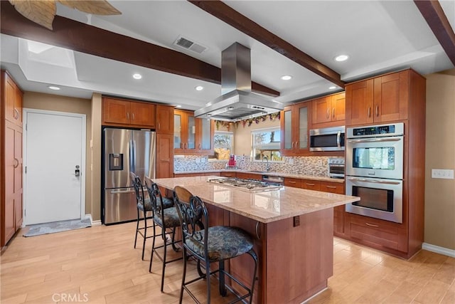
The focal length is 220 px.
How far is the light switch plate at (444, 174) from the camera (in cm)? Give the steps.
Edge pixels: (431, 173), (453, 174)
True size ≈ 29.5 cm
Size in the image = √((453 − 431)² + (174 − 173)²) = 22 px
Distance from the camera = focal length × true size ÷ size in the image = 220 × 29.5 ÷ 22 = 295.0 cm
